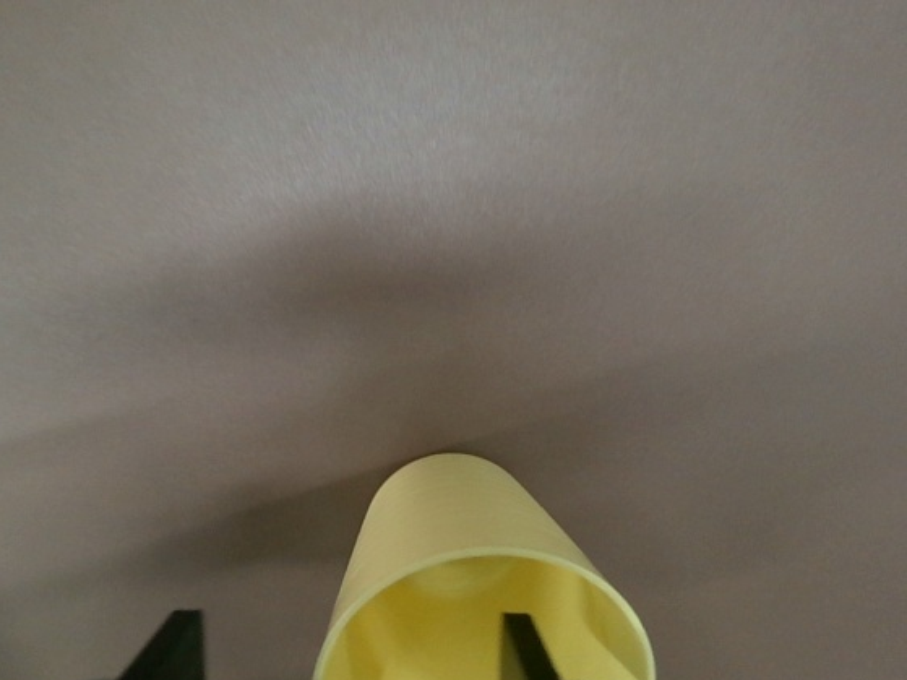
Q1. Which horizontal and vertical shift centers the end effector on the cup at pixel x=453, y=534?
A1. right by 0.024 m; up by 0.034 m

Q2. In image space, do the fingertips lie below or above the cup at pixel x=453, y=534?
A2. below

